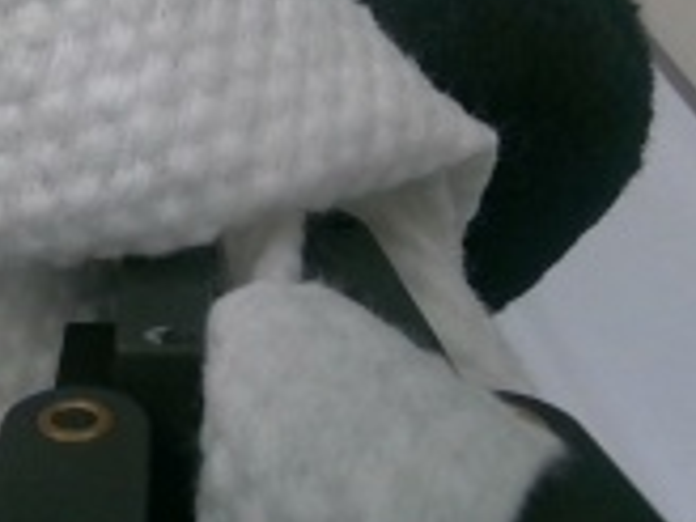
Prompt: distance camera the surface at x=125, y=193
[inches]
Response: around 3.5 inches

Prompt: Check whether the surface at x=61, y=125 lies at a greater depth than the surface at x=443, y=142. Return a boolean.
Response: false

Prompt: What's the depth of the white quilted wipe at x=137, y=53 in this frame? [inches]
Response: around 3.6 inches

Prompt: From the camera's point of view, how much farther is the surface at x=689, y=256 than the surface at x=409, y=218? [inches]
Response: around 6.3 inches

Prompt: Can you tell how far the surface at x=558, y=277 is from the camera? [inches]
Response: around 10.7 inches

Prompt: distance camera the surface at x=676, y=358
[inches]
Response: around 10.5 inches

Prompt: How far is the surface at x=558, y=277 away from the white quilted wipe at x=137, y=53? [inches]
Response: around 7.8 inches

